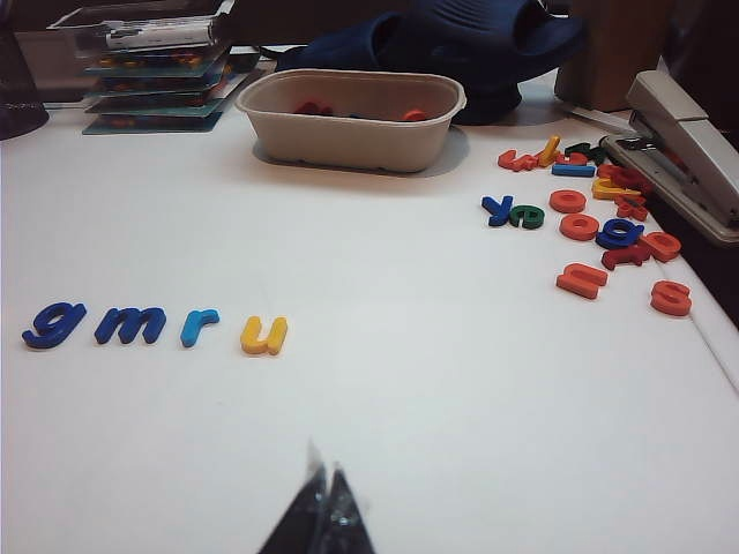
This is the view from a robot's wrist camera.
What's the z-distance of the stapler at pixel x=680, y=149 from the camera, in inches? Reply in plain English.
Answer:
The distance between the lens and the stapler at pixel x=680, y=149 is 14.4 in.
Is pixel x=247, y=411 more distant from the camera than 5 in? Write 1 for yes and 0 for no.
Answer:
1
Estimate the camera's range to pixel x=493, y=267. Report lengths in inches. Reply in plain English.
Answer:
The distance between the camera and pixel x=493, y=267 comes out to 13.0 in.
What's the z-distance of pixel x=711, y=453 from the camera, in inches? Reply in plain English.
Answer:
The estimated depth of pixel x=711, y=453 from the camera is 8.7 in.
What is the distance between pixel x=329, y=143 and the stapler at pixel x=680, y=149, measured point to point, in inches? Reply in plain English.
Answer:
Between pixel x=329, y=143 and the stapler at pixel x=680, y=149, the distance is 10.1 in.
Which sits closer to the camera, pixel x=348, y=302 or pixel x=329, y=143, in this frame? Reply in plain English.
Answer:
In the comparison between pixel x=348, y=302 and pixel x=329, y=143, the closer to the camera is pixel x=348, y=302.
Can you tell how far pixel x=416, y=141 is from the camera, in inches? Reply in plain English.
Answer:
Pixel x=416, y=141 lies at roughly 15.8 in from the camera.
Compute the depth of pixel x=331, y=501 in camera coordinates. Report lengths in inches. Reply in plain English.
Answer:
The depth of pixel x=331, y=501 is 3.4 in.
